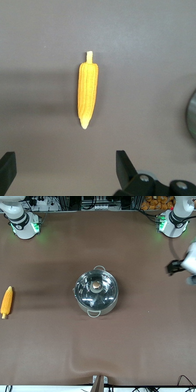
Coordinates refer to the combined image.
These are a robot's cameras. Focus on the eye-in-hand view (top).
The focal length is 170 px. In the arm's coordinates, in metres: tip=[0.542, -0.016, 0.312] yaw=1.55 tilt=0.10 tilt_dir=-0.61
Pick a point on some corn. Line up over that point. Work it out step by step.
Corn: pixel (87, 87)
Where the gripper would land: (78, 93)
Offset right in the image ≈ 0.025 m
Offset up in the image ≈ 0.016 m
Image right, in the arm's axes = (cos(yaw), sin(yaw)) = (cos(1.55), sin(1.55)) = (0.021, 1.000)
Image up, in the arm's axes = (-sin(yaw), cos(yaw)) = (-1.000, 0.021)
Move = offset right · image right + offset up · image up = 0.025 · (0.021, 1.000) + 0.016 · (-1.000, 0.021) = (-0.015, 0.025) m
Goal = tip + move = (0.542, -0.016) + (-0.015, 0.025) = (0.527, 0.009) m
Distance to move = √((-0.015)² + 0.025²) = 0.029 m
Already lined up (within 0.02 m)? 0.029 ≥ 0.02, so no
